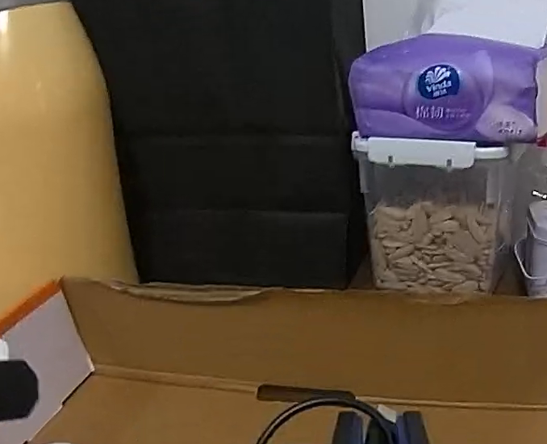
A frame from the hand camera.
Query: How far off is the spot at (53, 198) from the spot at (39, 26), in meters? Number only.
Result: 0.123
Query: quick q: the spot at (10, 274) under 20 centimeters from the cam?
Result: No.
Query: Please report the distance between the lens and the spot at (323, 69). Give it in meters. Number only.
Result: 0.437
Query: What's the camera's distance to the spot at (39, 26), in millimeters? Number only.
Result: 391
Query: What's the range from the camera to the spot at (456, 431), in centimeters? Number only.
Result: 29.2
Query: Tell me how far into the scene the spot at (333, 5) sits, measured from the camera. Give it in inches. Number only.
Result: 16.5
